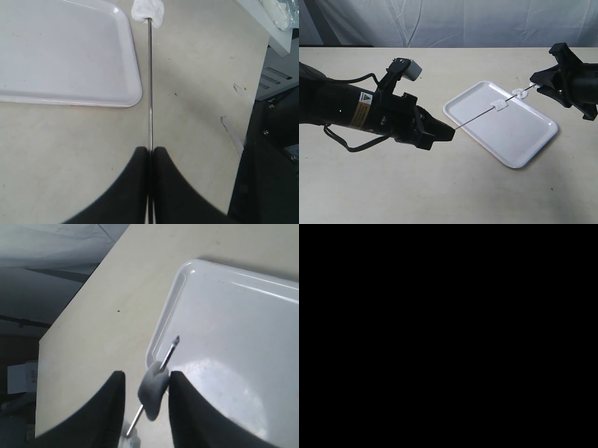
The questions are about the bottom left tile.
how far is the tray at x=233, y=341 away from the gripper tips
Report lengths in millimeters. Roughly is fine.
184

